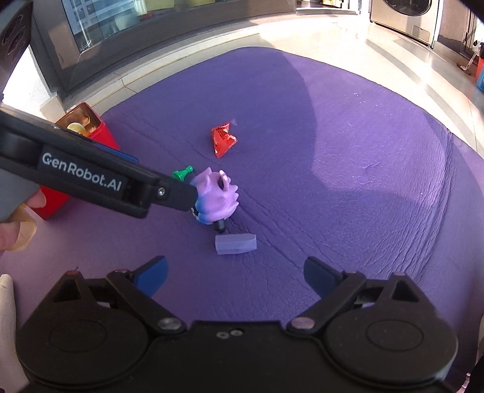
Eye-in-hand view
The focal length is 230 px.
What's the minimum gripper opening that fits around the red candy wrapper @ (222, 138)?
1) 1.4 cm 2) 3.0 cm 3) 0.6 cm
2)
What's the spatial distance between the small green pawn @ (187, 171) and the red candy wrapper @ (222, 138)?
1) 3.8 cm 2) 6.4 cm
2)
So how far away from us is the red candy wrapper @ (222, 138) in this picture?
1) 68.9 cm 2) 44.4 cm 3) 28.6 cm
3)
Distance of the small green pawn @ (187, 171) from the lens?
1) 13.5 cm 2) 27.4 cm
2)
